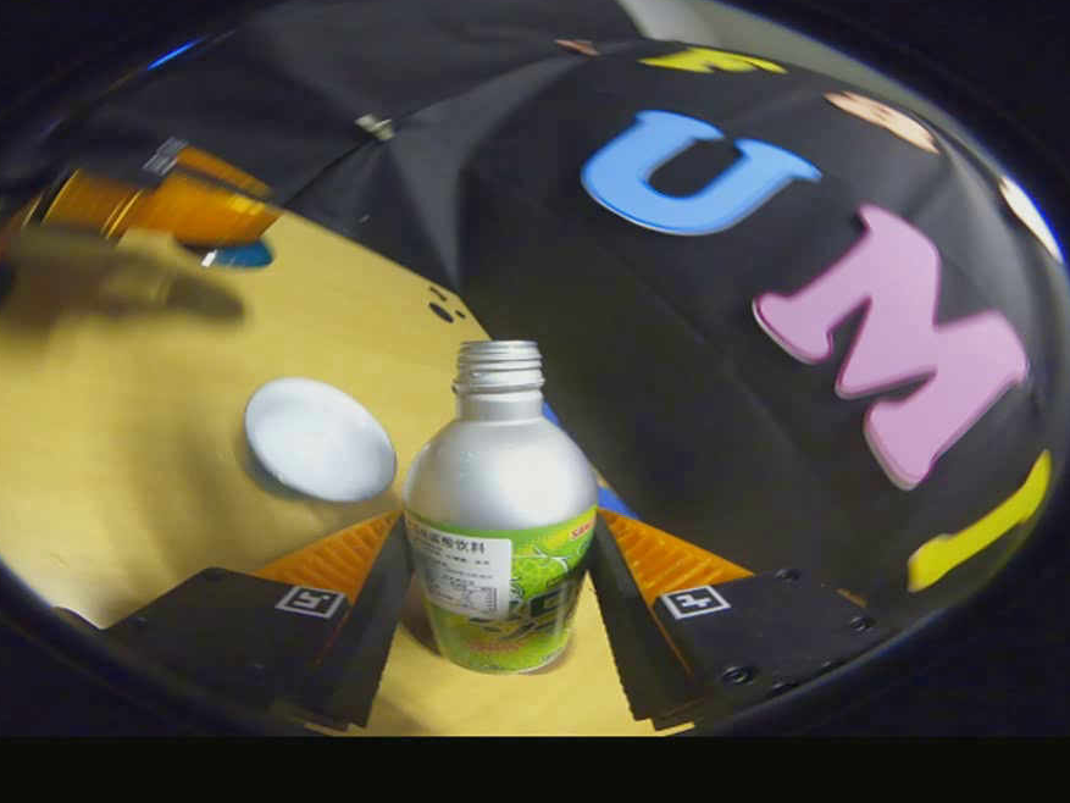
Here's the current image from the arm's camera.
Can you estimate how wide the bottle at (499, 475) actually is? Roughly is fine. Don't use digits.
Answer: Six centimetres.
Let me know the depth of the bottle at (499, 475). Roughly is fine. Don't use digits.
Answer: Eleven centimetres.
